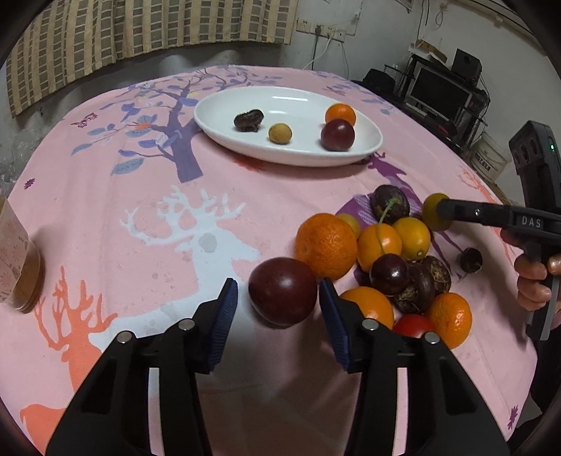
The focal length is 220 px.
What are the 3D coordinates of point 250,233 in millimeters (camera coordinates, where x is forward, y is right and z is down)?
(161, -20, 2)

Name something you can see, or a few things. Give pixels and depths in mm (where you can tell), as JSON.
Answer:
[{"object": "dark red plum", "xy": [282, 295], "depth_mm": 105}, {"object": "wrinkled dark fruit", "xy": [248, 120], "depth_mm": 236}, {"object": "jar", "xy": [17, 259]}, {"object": "pink cloth", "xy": [140, 196], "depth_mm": 167}, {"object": "small tan fruit", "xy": [280, 133], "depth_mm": 224}]

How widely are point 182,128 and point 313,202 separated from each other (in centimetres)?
20.3

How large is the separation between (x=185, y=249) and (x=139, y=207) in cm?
6.6

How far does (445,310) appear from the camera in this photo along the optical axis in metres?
0.10

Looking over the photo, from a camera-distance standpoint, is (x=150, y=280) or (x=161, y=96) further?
(x=161, y=96)

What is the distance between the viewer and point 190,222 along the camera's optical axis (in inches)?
6.25

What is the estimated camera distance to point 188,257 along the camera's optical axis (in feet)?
0.46

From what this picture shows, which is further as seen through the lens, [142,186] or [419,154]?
[419,154]

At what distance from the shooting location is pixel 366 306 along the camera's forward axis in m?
0.10

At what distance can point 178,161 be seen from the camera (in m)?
0.20

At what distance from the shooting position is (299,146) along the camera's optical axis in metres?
0.24

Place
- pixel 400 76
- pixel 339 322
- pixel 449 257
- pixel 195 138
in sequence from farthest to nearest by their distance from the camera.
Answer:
pixel 400 76
pixel 195 138
pixel 449 257
pixel 339 322

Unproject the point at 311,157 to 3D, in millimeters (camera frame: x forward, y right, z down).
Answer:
(182, 30, -65)

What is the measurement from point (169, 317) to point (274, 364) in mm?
68

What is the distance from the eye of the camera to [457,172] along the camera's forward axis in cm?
30.0

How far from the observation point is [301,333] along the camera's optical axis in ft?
0.39

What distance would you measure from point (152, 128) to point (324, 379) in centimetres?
34.5
